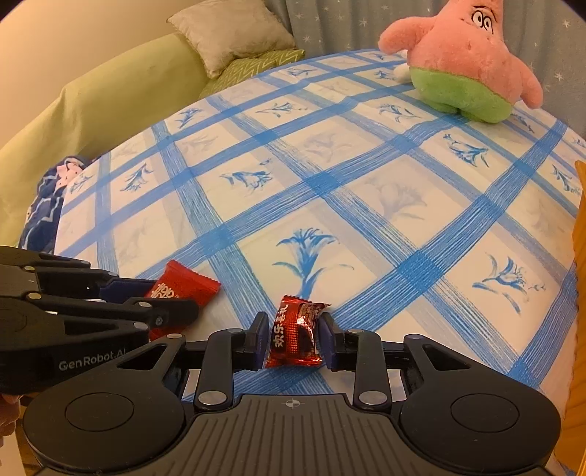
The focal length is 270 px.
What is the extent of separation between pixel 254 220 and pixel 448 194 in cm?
18.0

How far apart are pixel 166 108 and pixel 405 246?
1.20 meters

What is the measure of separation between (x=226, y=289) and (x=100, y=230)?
0.20m

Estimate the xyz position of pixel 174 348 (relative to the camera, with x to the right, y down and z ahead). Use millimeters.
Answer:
(-38, 31, 79)

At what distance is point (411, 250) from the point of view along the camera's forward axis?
0.641 ft

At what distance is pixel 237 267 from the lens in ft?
0.69

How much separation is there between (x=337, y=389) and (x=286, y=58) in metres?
1.05

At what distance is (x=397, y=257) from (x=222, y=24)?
118.9 centimetres

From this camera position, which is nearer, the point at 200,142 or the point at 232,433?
the point at 232,433

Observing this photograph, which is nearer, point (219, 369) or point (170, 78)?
point (219, 369)

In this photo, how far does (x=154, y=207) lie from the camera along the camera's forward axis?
0.27 metres

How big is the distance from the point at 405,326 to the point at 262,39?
1.20 metres

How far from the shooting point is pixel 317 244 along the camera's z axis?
0.21 metres

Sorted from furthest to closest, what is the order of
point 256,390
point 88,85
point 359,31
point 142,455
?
1. point 88,85
2. point 359,31
3. point 256,390
4. point 142,455

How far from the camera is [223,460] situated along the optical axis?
3.8 cm

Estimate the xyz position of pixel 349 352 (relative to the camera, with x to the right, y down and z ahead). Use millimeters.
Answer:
(21, 36, 94)

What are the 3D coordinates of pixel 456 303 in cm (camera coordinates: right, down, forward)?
(11.4, 3.5, 16.5)

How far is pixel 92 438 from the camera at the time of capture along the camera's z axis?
0.03m

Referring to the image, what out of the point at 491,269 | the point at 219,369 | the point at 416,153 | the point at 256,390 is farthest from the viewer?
the point at 416,153

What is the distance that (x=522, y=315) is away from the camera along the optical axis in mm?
147

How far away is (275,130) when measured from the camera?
0.32m

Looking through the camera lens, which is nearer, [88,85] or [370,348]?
[370,348]

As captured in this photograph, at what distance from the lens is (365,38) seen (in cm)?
67.6
